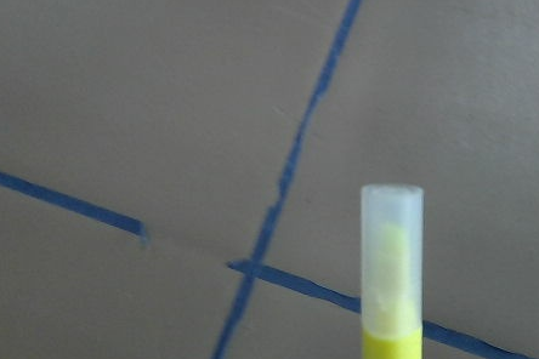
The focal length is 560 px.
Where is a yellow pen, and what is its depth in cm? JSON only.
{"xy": [392, 209], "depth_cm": 13.4}
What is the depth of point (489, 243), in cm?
38.5
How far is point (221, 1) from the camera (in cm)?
48.0
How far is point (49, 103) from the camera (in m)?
0.460
